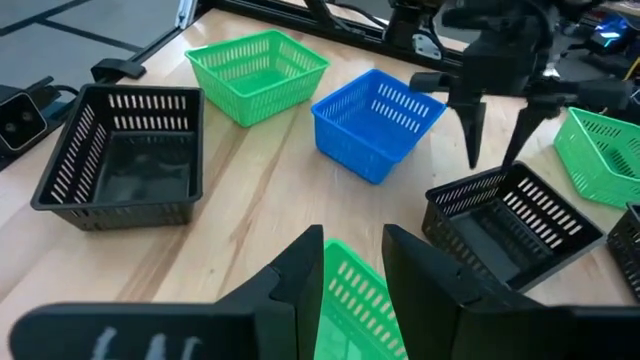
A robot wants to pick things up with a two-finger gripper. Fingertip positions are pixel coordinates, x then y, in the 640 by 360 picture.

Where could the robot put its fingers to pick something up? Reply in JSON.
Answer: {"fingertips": [[56, 133], [116, 138]]}

